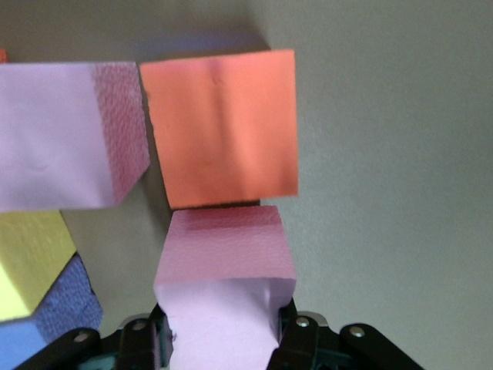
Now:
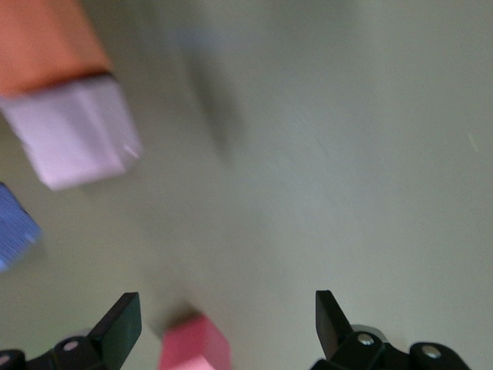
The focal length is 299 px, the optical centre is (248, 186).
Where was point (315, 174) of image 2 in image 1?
[443, 322]
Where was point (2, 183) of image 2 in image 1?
[81, 260]
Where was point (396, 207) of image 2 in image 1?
out of view
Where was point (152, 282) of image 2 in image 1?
out of view
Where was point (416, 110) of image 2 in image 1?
out of view
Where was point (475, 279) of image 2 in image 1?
out of view
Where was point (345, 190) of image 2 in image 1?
[464, 343]
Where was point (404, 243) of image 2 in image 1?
out of view
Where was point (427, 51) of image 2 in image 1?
out of view
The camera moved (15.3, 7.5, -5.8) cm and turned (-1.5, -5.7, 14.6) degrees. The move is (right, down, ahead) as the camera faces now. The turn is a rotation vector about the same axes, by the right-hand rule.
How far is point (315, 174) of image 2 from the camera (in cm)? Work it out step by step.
In image 1: (443, 322)
Lens distortion: small
Corrected for the turn = (443, 322) rotated by (1.5, 5.7, -14.6) degrees = (516, 262)
Shift in x = 516 − 315 = 201 px
Pixels from centre = 516 − 248 = 268 px
Depth = (focal length × move right − pixels from centre × move ahead) ÷ shift = (299 × 15.3 − 268 × (-5.8)) ÷ 201 = (4574.7 − (-1554.4)) ÷ 201 = 6129.1 ÷ 201 = 30.5 cm
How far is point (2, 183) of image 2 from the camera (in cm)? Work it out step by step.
In image 1: (81, 260)
Lens distortion: small
Corrected for the turn = (81, 260) rotated by (1.5, 5.7, -14.6) degrees = (140, 283)
Shift in x = 140 − 2 = 138 px
Pixels from centre = 140 − 248 = -108 px
Depth = (focal length × move right − pixels from centre × move ahead) ÷ shift = (299 × 15.3 − (-108) × (-5.8)) ÷ 138 = (4574.7 − 626.4) ÷ 138 = 3948.3 ÷ 138 = 28.6 cm
